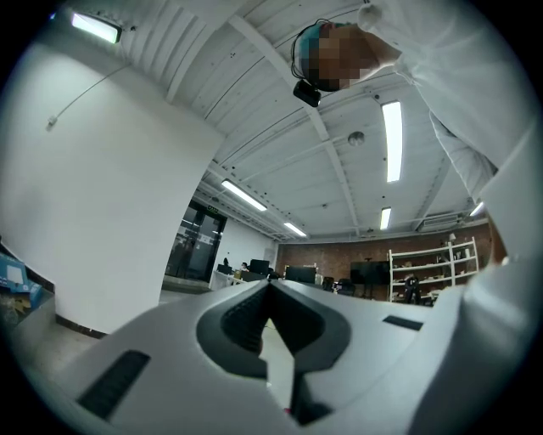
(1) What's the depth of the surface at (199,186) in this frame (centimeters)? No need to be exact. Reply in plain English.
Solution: The surface at (199,186) is at a depth of 286 cm.
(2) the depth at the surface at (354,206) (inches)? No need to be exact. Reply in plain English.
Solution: The z-distance from the camera to the surface at (354,206) is 114 in.
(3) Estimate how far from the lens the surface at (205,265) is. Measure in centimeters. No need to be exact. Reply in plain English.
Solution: The surface at (205,265) has a depth from the camera of 349 cm.
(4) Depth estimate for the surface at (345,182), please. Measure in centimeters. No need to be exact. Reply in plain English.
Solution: The surface at (345,182) sits 195 cm from the camera.
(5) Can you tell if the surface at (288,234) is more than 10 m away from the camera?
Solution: No.
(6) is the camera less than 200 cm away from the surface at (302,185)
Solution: No.
